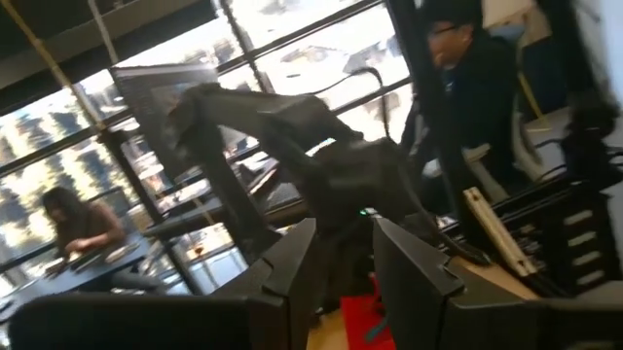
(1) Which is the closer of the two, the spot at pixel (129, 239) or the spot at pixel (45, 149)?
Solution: The spot at pixel (129, 239)
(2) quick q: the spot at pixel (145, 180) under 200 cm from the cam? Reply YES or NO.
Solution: YES
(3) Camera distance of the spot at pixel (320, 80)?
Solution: 297 cm
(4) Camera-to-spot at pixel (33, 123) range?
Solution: 269 cm
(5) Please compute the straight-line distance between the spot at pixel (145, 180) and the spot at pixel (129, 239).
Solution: 117 cm
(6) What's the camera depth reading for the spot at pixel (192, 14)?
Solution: 271 cm
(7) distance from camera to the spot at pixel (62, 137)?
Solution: 275 cm
